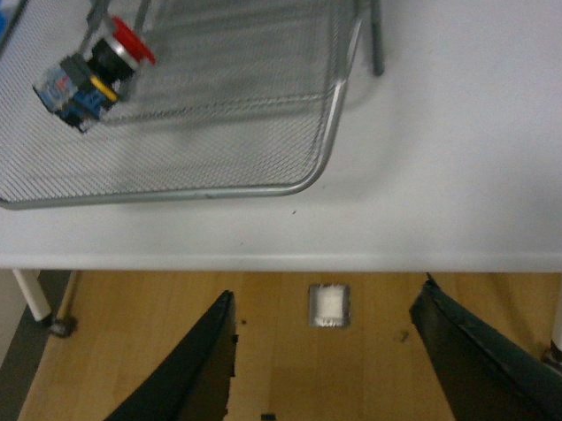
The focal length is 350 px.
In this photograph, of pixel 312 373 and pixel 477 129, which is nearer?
pixel 477 129

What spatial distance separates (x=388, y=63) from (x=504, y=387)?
309 millimetres

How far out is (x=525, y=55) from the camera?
0.287 meters

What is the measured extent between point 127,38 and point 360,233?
8.21 inches

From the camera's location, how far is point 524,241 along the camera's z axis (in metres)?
0.230

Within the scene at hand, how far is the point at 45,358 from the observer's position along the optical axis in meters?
1.152

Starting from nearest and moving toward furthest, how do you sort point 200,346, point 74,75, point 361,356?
1. point 200,346
2. point 74,75
3. point 361,356

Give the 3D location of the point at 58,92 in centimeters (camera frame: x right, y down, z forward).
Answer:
(-14.6, -7.8, 23.0)

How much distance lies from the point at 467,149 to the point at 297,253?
0.152 m

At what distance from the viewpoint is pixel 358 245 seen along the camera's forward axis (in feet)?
0.848

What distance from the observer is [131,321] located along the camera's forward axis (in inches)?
44.68

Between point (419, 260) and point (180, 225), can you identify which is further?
point (180, 225)

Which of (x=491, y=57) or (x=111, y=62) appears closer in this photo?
(x=111, y=62)

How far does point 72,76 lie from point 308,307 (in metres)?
0.884

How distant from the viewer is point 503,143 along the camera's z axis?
10.26 inches

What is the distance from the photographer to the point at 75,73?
0.756 feet

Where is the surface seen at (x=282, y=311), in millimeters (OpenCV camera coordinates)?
(5, 294, 1019)

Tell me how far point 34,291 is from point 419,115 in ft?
3.810

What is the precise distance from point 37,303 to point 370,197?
1148mm

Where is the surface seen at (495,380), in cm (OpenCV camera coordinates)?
(4.2, 3.3, 6.7)

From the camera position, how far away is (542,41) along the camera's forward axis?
28.8 centimetres

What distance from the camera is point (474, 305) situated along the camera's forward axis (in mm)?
916

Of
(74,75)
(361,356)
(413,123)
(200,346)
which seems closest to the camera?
(200,346)
